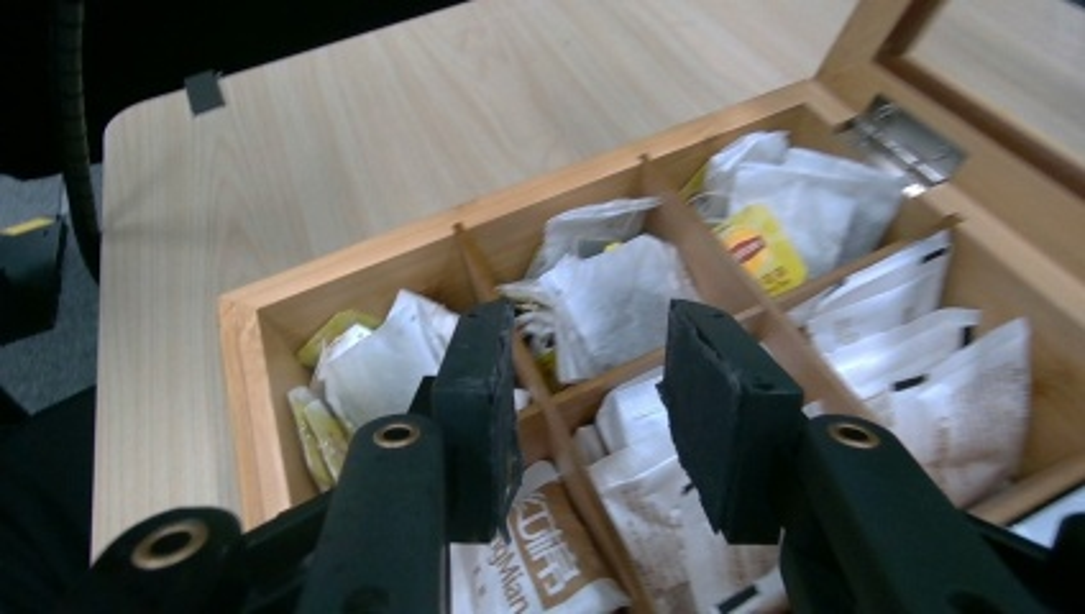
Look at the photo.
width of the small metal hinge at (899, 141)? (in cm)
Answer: 2 centimetres
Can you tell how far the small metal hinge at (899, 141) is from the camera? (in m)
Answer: 0.19 metres
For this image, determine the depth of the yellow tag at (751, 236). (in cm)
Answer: 19 centimetres
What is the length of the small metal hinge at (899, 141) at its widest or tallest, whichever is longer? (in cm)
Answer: 4 centimetres
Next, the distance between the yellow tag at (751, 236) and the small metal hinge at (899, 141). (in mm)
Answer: 63 millimetres
